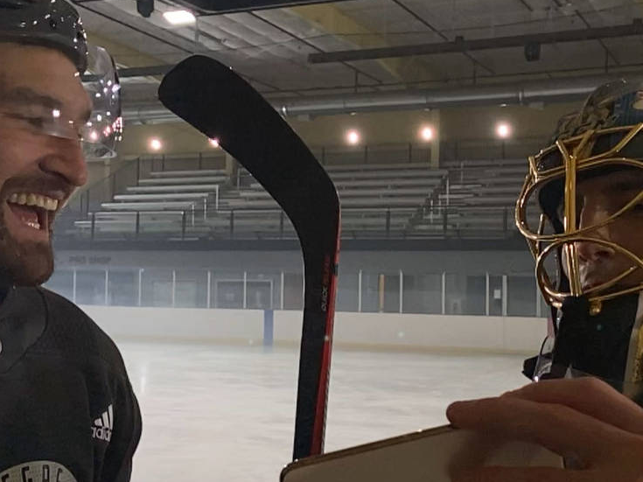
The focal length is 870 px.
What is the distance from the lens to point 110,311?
1215cm

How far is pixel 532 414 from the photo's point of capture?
417 mm

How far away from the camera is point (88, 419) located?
0.91 meters

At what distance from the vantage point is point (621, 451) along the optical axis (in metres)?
0.40

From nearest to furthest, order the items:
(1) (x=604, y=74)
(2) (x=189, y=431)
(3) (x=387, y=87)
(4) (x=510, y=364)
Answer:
(2) (x=189, y=431) < (4) (x=510, y=364) < (1) (x=604, y=74) < (3) (x=387, y=87)

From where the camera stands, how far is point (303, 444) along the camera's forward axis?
3.31 feet

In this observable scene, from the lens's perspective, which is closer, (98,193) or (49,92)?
(49,92)

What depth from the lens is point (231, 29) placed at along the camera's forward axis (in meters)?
9.71

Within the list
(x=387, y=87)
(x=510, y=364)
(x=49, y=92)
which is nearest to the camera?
(x=49, y=92)

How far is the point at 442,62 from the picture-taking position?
38.4ft

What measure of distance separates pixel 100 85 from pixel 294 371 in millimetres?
7027

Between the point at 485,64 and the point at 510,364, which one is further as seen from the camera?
the point at 485,64

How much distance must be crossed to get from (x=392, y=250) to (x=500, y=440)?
10959 millimetres

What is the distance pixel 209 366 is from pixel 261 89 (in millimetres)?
4929

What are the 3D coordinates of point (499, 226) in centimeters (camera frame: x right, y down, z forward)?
(230, -19, 1129)

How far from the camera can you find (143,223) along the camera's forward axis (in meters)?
13.1

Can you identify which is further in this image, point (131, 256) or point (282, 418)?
point (131, 256)

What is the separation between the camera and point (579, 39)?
7780mm

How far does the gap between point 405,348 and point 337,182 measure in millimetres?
3995

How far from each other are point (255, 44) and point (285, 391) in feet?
16.8

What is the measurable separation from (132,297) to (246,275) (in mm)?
1851

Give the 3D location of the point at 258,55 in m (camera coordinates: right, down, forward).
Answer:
(-0.77, -2.26, 10.68)

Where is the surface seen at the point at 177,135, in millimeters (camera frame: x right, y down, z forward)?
(-2604, -1907, 15775)
